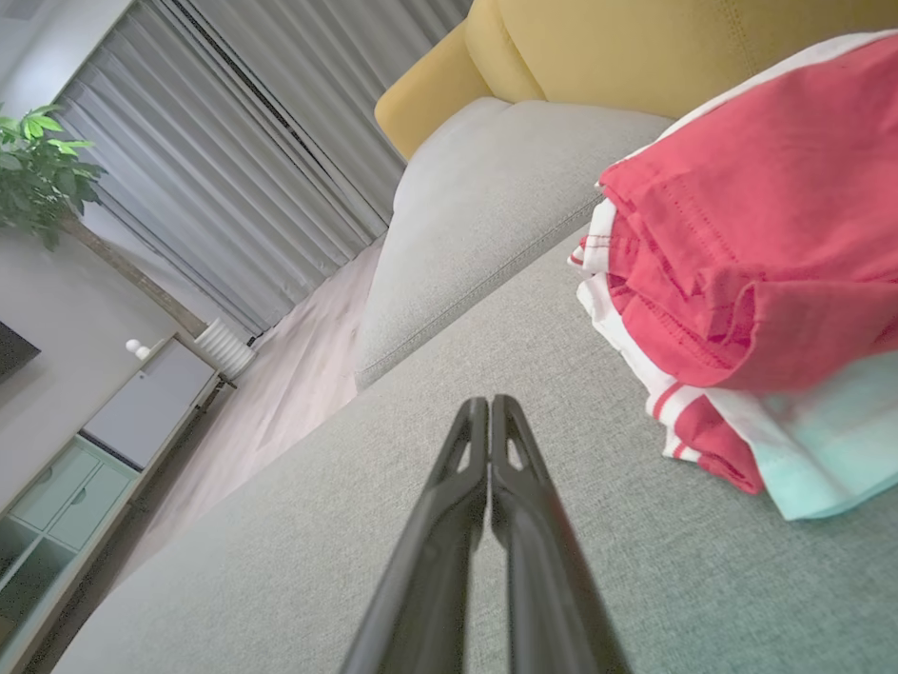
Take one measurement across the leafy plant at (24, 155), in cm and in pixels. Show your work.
Real size ≈ 68.1 cm
Edges: (11, 229), (33, 111)
Apparent size = sqrt((33 - 11)^2 + (229 - 111)^2) = 120 px
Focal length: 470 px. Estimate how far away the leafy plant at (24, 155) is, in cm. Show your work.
Depth = focal length * real size / apparent size = 470 * 68.1 / 120 = 266.7 cm
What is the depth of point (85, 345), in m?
2.605
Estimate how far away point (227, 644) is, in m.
0.277
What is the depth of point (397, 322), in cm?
64.0
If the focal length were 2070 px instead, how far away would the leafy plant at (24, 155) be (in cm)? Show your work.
Depth = focal length * real size / apparent size = 2070 * 68.1 / 120 = 1174.7 cm
